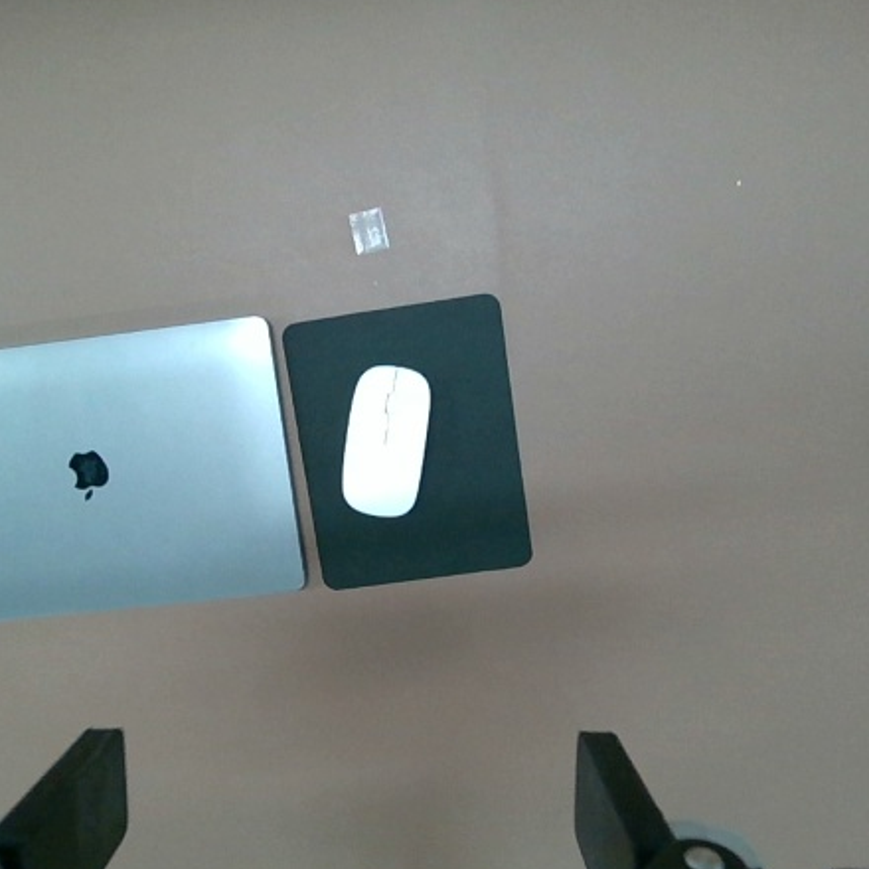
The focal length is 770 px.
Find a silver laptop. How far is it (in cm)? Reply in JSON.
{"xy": [99, 473], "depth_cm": 58.8}
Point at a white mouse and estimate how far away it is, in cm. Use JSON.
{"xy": [388, 423], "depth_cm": 56.6}
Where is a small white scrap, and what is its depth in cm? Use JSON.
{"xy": [366, 224], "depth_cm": 55.5}
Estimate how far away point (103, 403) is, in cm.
57.9
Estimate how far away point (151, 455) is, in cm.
58.3
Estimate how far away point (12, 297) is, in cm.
57.8
